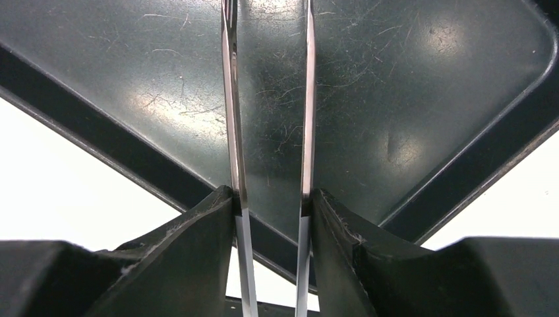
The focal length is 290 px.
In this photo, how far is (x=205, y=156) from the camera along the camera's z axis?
19.8 cm

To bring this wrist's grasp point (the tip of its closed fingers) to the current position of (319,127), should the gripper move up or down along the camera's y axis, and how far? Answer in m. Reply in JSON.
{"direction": "up", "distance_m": 0.038}

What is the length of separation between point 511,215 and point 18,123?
0.36 m

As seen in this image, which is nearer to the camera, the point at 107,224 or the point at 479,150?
the point at 479,150

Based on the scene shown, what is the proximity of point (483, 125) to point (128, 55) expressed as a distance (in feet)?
0.76

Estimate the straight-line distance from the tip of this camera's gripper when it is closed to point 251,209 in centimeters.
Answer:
6.8

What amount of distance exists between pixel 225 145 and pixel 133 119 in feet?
0.20

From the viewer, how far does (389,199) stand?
8.20 inches

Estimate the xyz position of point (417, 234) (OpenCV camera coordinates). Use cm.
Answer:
(9.6, 5.2, 19.4)

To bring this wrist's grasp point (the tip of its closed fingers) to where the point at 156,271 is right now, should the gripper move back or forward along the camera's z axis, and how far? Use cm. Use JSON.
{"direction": "back", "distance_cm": 10.5}

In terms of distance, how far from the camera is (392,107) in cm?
18.4

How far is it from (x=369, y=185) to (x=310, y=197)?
0.09 m

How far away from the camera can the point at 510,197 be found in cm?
20.5

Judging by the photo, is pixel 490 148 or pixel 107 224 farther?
pixel 107 224

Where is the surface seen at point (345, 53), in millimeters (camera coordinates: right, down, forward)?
(41, -63, 172)

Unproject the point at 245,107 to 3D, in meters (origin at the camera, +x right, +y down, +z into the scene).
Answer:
(-0.021, -0.032, 0.185)

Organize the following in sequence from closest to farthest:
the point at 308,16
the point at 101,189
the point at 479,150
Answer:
the point at 308,16
the point at 479,150
the point at 101,189

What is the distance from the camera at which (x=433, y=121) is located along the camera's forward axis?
18.7cm

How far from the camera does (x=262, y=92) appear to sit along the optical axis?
0.18 meters

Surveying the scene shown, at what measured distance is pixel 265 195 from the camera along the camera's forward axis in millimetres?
209

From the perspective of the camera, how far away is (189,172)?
0.20 meters

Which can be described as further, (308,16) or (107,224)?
(107,224)

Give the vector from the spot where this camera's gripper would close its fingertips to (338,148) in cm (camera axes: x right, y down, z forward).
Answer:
(4.4, -2.5, 4.5)

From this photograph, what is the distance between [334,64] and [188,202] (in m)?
0.13

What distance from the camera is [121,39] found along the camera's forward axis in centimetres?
17.1

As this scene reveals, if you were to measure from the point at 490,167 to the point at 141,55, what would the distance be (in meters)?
0.23

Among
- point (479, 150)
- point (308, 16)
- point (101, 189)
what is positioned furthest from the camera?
point (101, 189)
